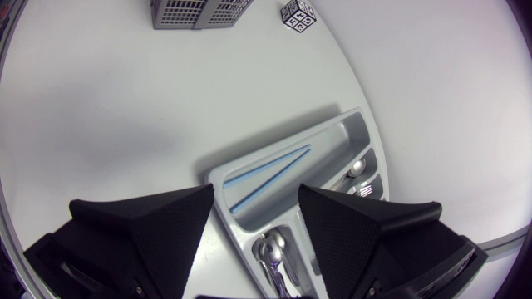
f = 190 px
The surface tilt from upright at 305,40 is 90 degrees.
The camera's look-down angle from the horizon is 52 degrees.
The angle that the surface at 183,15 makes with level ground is 88 degrees.
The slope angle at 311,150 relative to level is 3 degrees.
